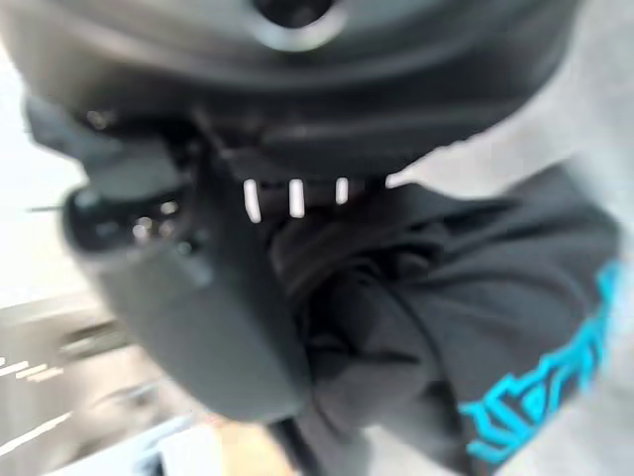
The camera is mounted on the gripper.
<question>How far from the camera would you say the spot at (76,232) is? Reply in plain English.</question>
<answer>I'd estimate 64 millimeters.</answer>
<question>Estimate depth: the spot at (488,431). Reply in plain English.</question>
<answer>Around 112 millimeters.</answer>
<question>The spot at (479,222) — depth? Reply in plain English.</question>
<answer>Close to 111 millimeters.</answer>
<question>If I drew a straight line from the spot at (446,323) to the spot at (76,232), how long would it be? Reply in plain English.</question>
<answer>roughly 102 millimeters</answer>
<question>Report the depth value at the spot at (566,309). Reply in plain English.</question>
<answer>That's 98 millimeters.</answer>
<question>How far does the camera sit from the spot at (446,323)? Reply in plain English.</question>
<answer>The camera is 96 millimeters from the spot at (446,323).</answer>
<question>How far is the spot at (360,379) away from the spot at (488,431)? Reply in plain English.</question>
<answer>60 millimeters or so.</answer>
